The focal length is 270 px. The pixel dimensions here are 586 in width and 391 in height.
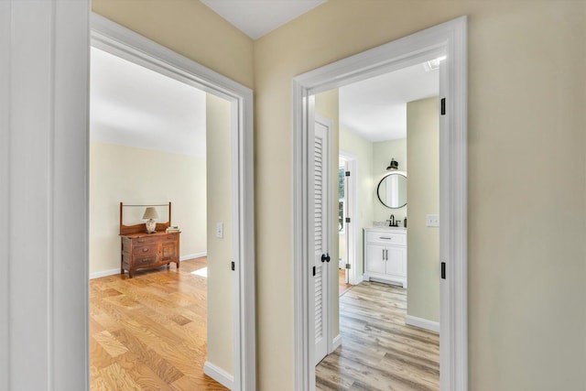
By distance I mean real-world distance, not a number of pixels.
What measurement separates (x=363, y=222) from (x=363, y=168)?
0.98m

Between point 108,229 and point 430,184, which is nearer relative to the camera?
point 430,184

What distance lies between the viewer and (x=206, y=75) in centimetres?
148

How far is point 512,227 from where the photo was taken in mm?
991

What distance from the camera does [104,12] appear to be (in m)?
1.08

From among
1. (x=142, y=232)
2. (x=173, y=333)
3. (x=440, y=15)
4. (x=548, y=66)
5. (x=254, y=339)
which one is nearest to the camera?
(x=548, y=66)

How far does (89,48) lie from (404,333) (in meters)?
3.25

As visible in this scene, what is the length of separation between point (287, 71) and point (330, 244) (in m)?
1.50

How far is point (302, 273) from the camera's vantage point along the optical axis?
5.22ft

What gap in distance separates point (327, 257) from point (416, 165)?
1.57 m

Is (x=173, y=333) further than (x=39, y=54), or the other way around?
(x=173, y=333)

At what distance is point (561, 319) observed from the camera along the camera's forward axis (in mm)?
914

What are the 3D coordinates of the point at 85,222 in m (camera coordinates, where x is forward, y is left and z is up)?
(0.35, 0.28, -0.04)

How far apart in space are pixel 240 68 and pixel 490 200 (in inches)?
60.6

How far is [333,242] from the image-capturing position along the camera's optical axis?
2.47m

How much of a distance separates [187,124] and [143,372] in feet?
10.4

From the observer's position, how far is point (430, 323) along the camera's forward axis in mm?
2865

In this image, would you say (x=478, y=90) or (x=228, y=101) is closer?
(x=478, y=90)

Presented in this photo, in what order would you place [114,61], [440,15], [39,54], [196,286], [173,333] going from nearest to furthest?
1. [39,54]
2. [440,15]
3. [114,61]
4. [173,333]
5. [196,286]

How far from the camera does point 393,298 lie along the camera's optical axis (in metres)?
3.75

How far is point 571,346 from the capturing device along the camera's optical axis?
35.3 inches

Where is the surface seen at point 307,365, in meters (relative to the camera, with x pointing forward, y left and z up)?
(1.60, -0.09, -1.02)

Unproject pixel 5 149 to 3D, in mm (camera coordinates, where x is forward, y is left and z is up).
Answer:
(281, 305, 49)
